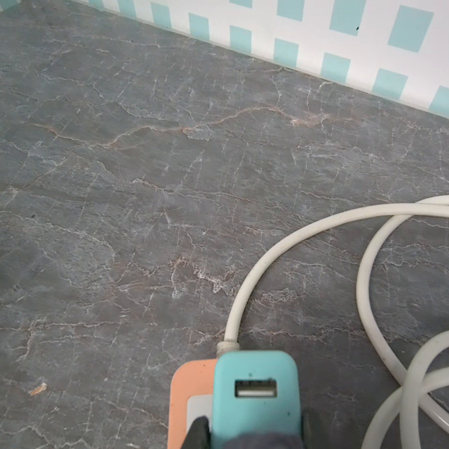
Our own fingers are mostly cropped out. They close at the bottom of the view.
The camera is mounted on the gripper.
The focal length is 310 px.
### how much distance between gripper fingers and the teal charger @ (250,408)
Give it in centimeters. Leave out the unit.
2.2

